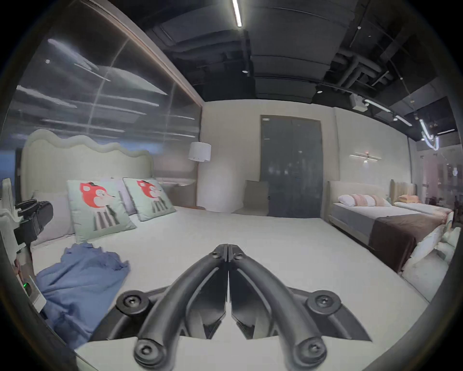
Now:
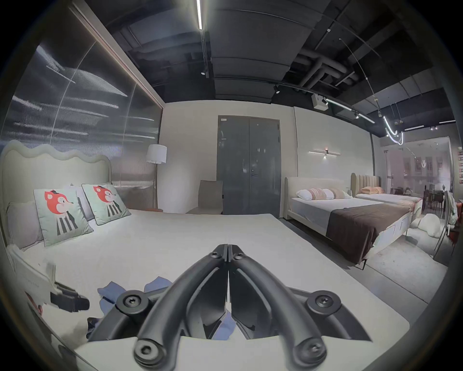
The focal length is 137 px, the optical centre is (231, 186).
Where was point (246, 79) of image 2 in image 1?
[287, 79]
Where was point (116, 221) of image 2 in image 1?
[160, 217]
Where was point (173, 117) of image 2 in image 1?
[214, 117]
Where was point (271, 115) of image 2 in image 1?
[312, 116]
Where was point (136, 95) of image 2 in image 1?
[176, 94]
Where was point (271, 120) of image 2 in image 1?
[313, 121]
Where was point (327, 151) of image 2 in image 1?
[368, 155]
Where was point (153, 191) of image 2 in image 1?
[194, 189]
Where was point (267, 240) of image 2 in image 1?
[326, 245]
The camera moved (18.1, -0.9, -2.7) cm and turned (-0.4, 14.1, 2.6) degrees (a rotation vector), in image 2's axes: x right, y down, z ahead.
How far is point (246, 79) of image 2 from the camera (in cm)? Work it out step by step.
Same point in image 1: (287, 79)
Lens distortion: too large to triangulate
Depth by eye ≈ 207.5 cm
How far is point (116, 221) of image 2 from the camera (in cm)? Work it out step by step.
Same point in image 1: (160, 217)
Lens distortion: too large to triangulate
Depth by eye ≈ 86.5 cm
